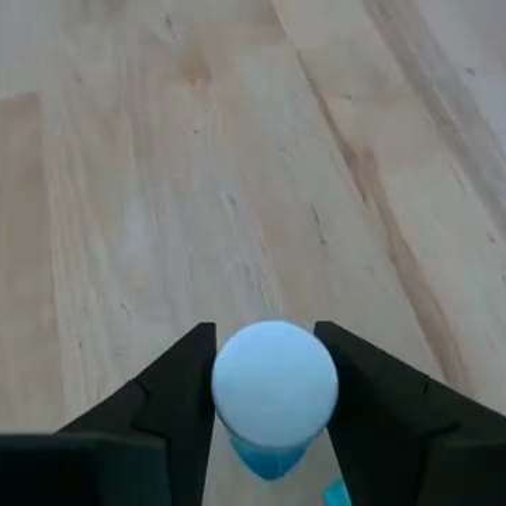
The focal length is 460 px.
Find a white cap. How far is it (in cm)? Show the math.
Pixel: (274, 380)
Opposite edges: (274, 321), (274, 447)
Size in the image = 447 − 321 = 126 px
Real size ≈ 2.4 cm
Depth = focal length × real size / size in the image = 460 × 2.4 / 126 = 8.8 cm
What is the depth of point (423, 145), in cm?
21.9
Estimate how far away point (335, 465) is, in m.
0.160
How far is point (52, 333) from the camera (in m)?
0.192
